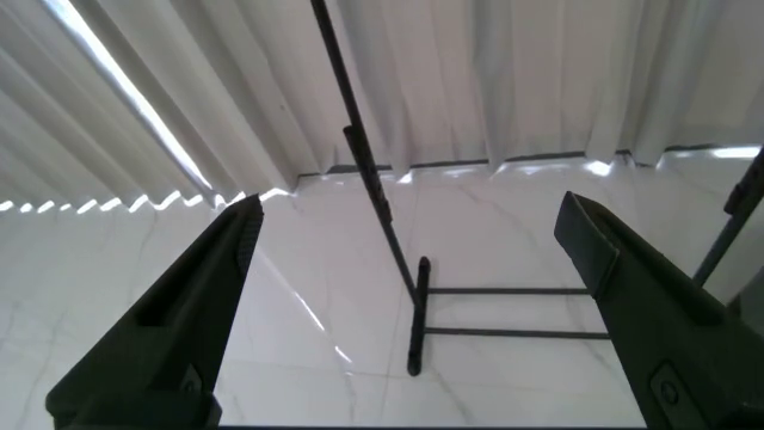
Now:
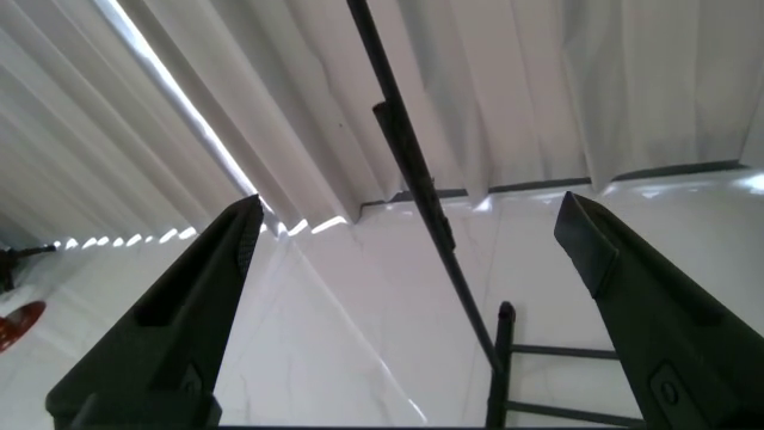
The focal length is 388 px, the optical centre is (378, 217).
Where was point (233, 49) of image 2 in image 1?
[180, 32]
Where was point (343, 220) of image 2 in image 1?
[281, 191]
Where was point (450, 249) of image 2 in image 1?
[389, 222]
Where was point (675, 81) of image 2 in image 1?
[547, 92]
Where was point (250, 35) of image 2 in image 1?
[197, 19]
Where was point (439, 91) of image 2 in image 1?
[372, 84]
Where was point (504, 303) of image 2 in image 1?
[422, 258]
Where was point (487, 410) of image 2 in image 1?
[411, 335]
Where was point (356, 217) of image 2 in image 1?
[293, 187]
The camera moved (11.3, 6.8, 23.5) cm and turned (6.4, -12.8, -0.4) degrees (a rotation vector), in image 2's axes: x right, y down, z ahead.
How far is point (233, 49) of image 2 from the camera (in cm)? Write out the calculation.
Match in image 1: (180, 32)
Lens distortion: small
Without the rotation = (180, 32) rotated by (-6.4, 12.8, 0.4) degrees = (286, 94)
Disparity in x = 286 - 233 = 53 px
Pixels from centre = 286 - 378 = -92 px
Depth = (focal length · move right - pixels from centre · move ahead) / disparity = (388 · 11.3 - (-92) · 23.5) / 53 = (4384.4 - (-2162)) / 53 = 6546.4 / 53 = 123.5 cm
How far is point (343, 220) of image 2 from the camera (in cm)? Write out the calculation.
Match in image 1: (281, 191)
Lens distortion: small
Without the rotation = (281, 191) rotated by (-6.4, 12.8, 0.4) degrees = (370, 234)
Disparity in x = 370 - 343 = 27 px
Pixels from centre = 370 - 378 = -8 px
Depth = (focal length · move right - pixels from centre · move ahead) / disparity = (388 · 11.3 - (-8) · 23.5) / 27 = (4384.4 - (-188)) / 27 = 4572.4 / 27 = 169.3 cm
